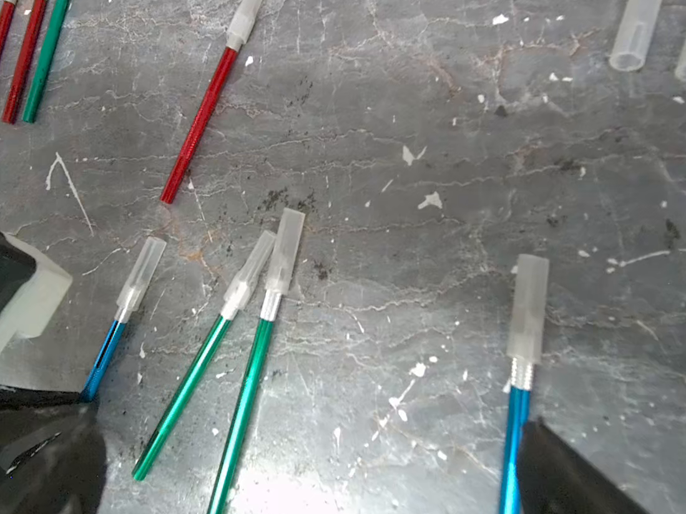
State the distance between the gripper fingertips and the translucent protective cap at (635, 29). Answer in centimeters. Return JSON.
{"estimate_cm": 19}

